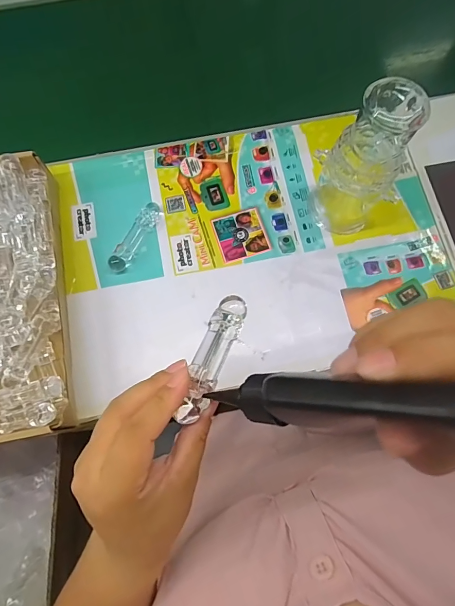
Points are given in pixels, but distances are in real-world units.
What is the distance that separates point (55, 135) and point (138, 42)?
0.669ft

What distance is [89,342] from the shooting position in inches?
16.64

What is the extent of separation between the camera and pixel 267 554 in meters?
0.25

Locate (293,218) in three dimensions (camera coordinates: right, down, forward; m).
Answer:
(0.084, -0.108, 0.467)

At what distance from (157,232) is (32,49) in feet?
1.24

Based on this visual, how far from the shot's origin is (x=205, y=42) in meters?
0.63

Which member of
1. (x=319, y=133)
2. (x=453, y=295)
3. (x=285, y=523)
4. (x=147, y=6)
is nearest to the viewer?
(x=285, y=523)

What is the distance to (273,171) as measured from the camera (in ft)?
1.58

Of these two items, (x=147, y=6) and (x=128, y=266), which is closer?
(x=128, y=266)

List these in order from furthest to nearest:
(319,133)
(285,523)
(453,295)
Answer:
(319,133)
(453,295)
(285,523)

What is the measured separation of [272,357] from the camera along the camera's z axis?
1.386 feet

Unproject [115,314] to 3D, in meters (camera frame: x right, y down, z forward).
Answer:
(-0.132, 0.014, 0.432)

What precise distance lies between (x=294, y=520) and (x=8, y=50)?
2.345 ft

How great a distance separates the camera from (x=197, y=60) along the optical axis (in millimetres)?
641

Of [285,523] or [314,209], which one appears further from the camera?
[314,209]

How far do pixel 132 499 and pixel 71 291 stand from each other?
0.30m

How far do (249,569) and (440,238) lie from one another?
41.6 cm

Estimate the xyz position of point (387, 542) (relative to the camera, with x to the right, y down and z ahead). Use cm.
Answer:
(9.9, 14.8, 22.7)

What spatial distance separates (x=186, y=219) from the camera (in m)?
0.46

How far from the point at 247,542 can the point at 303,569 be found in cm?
4.4

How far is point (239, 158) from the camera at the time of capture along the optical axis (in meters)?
0.48

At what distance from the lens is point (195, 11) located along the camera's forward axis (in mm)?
600
